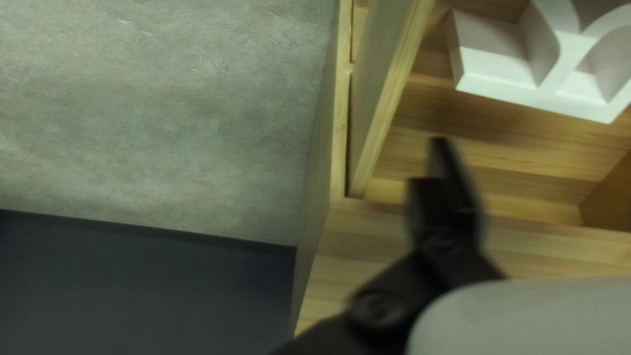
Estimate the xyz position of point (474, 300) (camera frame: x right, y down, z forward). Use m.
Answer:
(0.024, 0.018, 0.080)

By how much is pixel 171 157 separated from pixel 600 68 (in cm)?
34.8

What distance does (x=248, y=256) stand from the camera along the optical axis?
56.9 centimetres

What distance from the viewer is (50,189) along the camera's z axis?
508 millimetres

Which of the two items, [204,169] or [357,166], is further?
[204,169]

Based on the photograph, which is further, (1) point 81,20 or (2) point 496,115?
(1) point 81,20

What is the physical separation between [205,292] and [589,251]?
403 millimetres

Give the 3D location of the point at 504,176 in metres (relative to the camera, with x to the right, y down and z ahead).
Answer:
(0.104, -0.001, 0.293)

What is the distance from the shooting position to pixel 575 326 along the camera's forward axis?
74mm

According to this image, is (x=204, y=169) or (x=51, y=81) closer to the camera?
(x=51, y=81)

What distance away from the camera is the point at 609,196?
0.931 feet

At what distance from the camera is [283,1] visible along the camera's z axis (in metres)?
0.323

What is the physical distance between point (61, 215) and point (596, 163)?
0.484 m

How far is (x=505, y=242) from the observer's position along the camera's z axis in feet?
0.713

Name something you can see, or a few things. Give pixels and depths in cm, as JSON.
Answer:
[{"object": "white letter-shaped block", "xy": [542, 95], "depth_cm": 19.4}]

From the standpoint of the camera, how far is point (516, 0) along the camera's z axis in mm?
203

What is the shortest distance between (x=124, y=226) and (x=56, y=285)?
81 mm

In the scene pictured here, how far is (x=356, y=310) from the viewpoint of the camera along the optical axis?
102mm
